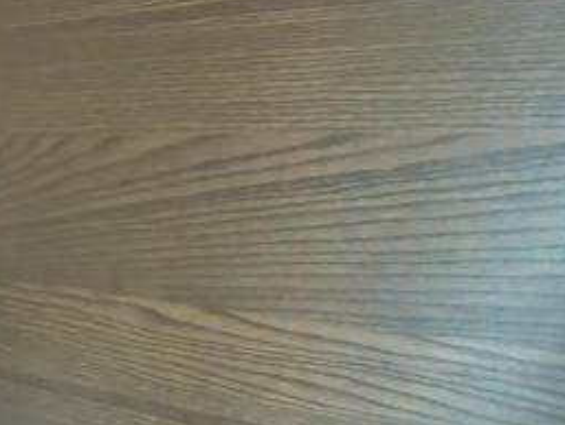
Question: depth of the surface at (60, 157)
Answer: It's about 571 millimetres away.

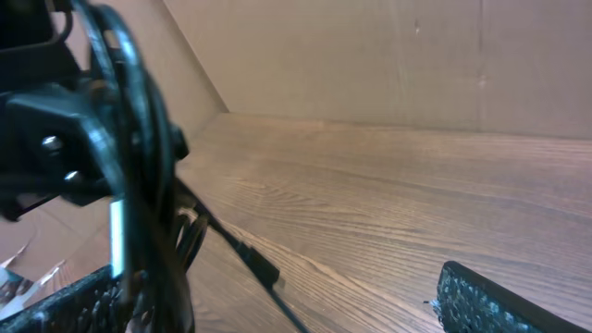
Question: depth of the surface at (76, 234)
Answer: It's about 873 millimetres away.

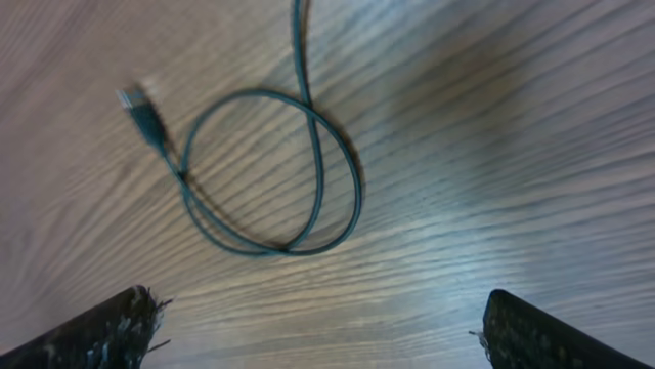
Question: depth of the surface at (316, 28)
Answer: It's about 178 millimetres away.

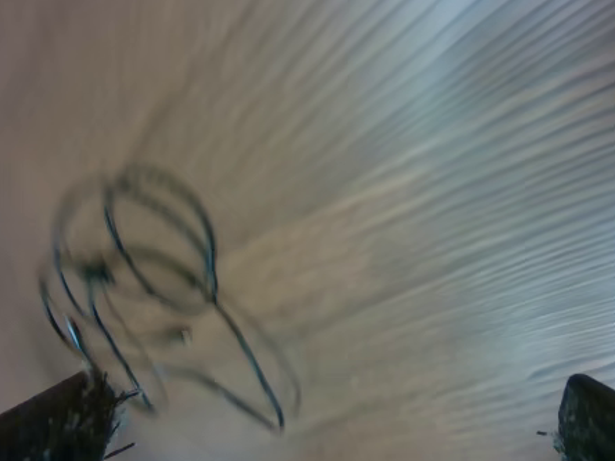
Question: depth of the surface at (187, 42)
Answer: It's about 295 millimetres away.

